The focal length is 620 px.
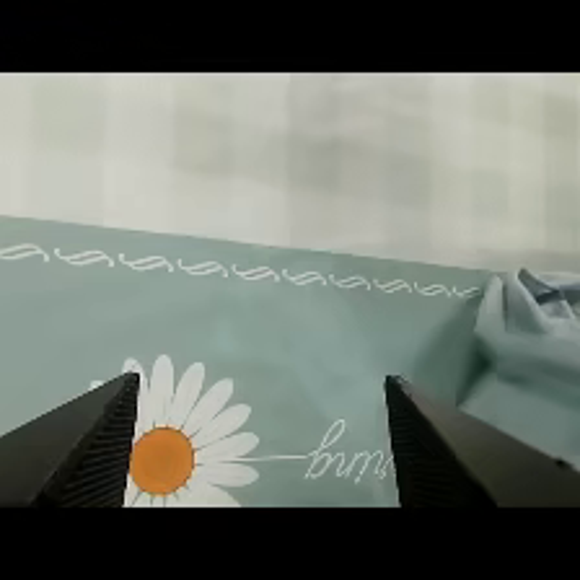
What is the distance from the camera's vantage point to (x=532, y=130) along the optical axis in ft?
1.619

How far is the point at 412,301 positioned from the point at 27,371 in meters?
0.254

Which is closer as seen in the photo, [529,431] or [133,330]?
[133,330]

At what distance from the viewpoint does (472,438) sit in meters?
0.094

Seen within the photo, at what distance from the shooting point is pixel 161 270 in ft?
1.174

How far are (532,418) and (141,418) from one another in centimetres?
30.1

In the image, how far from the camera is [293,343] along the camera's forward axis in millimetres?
391

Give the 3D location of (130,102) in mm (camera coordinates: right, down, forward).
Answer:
(-80, -113, 356)

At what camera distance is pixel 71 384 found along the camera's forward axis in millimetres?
332

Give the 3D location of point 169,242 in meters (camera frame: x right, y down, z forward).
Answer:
(-0.058, -0.034, 0.361)

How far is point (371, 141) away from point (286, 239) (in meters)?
0.098

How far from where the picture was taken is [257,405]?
37.7 centimetres

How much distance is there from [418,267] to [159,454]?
0.218 meters

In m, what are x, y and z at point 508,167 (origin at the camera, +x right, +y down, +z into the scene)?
(0.184, -0.103, 0.481)

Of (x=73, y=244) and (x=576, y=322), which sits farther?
(x=576, y=322)

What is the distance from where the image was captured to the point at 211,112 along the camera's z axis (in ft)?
1.237

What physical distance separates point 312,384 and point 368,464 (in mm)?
69

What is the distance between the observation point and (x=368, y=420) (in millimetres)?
411

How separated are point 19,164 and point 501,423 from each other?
0.369m

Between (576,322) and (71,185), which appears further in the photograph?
(576,322)

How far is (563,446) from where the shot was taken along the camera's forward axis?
0.486 m
